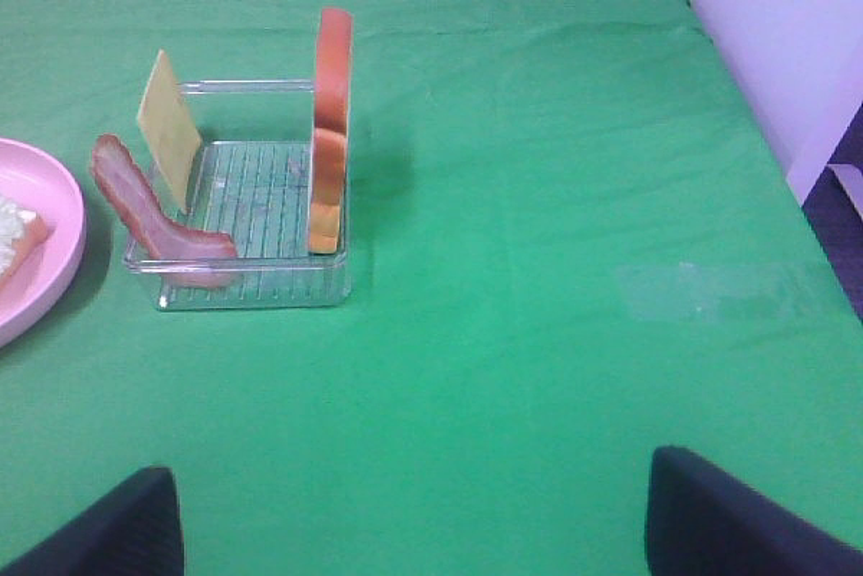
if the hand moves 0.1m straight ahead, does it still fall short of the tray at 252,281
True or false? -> True
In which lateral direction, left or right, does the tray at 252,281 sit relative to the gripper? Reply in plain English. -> Left, judging by the image.
